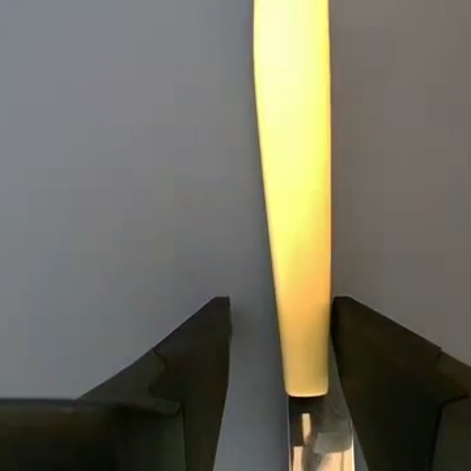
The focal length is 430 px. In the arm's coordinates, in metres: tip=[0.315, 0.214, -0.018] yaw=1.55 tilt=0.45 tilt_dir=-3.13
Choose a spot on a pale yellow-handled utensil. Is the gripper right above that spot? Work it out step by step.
Pale yellow-handled utensil: pixel (292, 196)
Going straight down, the gripper lands at: (279, 314)
Error right in the image ~ 0.002 m
Error up in the image ~ 0.027 m
Image right, in the arm's axes = (cos(yaw), sin(yaw)) = (cos(1.55), sin(1.55)) = (0.021, 1.000)
Image up, in the arm's axes = (-sin(yaw), cos(yaw)) = (-1.000, 0.021)
Move = error right * image right + error up * image up = 0.002 * (0.021, 1.000) + 0.027 * (-1.000, 0.021) = (-0.027, 0.003) m
New position = tip + move = (0.315, 0.214) + (-0.027, 0.003) = (0.288, 0.217) m
Length of the move = sqrt((-0.027)**2 + 0.003**2) = 0.027 m
Lined up (within 0.02 m)? 0.027 >= 0.02, so no
